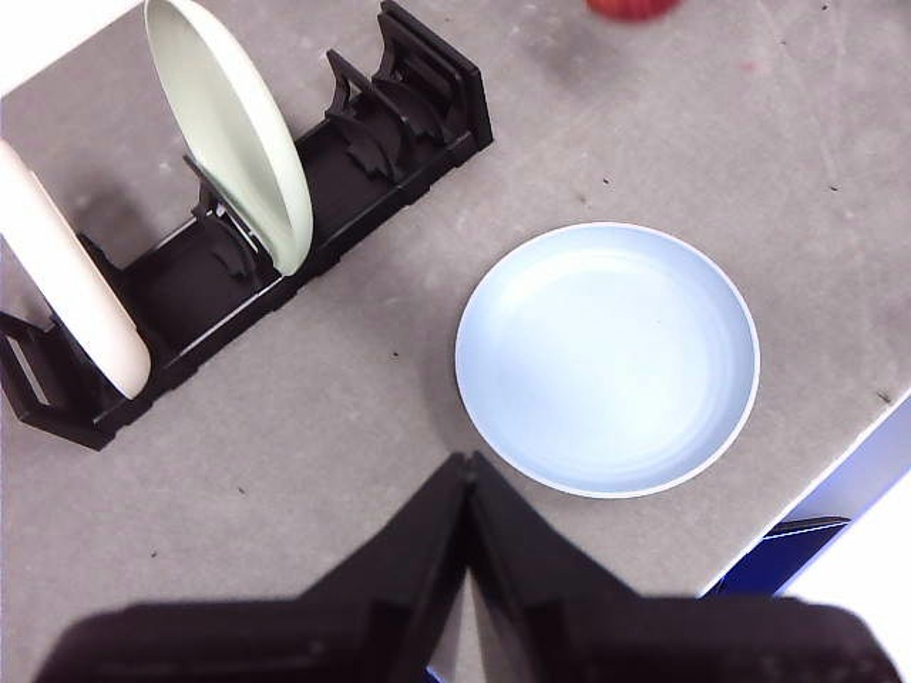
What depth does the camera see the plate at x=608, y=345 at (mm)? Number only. 453
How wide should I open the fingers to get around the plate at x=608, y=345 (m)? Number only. 0.199
